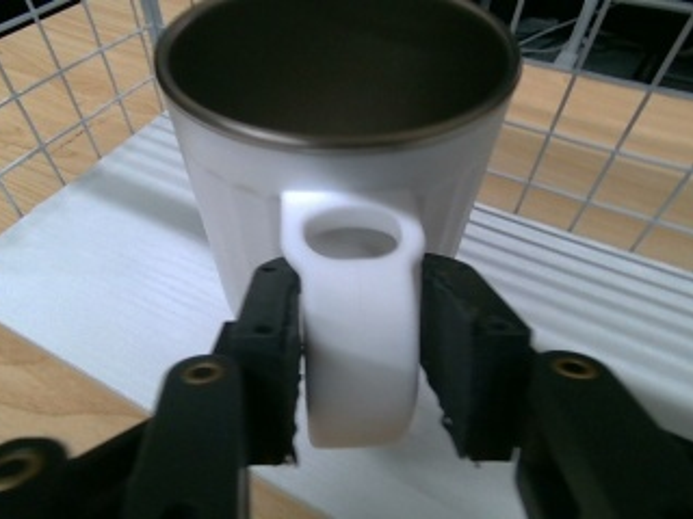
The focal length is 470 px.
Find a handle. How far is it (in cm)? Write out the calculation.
Location: (351, 236)
Edge pixels: (352, 195), (352, 446)
Apparent span = 446 - 195 = 251 px
Real span ≈ 4.4 cm
Distance = focal length · real span / apparent span = 470 · 4.4 / 251 = 8.2 cm
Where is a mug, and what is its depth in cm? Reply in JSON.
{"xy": [341, 96], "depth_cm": 16.4}
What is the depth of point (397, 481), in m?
0.144
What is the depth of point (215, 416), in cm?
5.6
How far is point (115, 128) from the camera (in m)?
0.294
